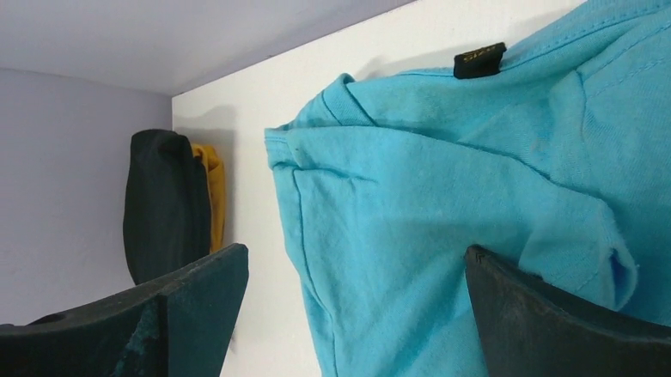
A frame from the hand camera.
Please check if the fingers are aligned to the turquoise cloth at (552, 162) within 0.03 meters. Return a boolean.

false

